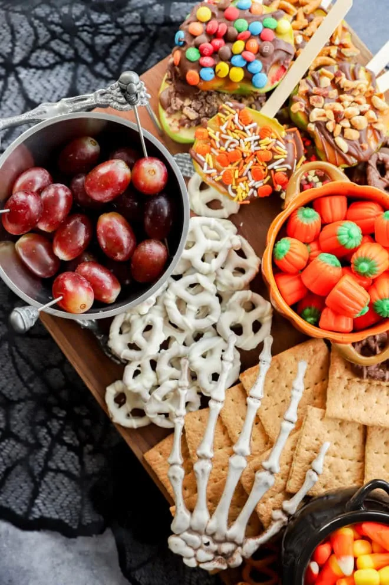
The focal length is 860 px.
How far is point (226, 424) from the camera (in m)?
0.519
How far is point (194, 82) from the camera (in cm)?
51.0
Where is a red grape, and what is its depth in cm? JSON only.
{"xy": [55, 206], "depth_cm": 44.4}
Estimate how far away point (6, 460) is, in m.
0.606
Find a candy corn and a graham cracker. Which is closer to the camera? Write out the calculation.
Candy corn: at (343, 549), depth ≈ 45.2 cm
Graham cracker: at (286, 380), depth ≈ 51.4 cm
Comparison: 45.2 < 51.4
Answer: candy corn
